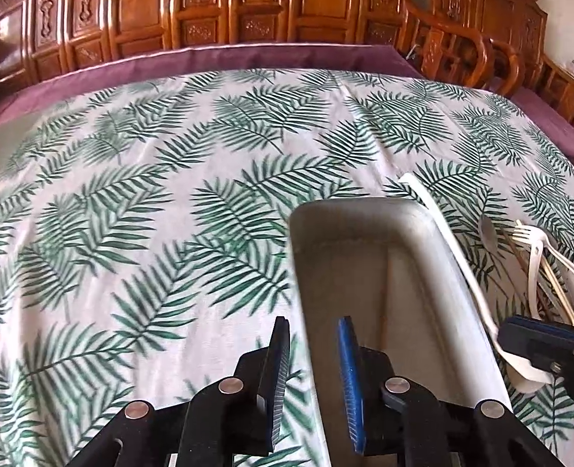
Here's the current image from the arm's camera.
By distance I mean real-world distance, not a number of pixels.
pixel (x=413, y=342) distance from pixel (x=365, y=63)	0.957m.
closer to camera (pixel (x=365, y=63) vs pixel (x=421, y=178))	Pixel (x=421, y=178).
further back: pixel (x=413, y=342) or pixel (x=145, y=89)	Pixel (x=145, y=89).
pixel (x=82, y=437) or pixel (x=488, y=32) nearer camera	Pixel (x=82, y=437).
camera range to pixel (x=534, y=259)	0.264m.
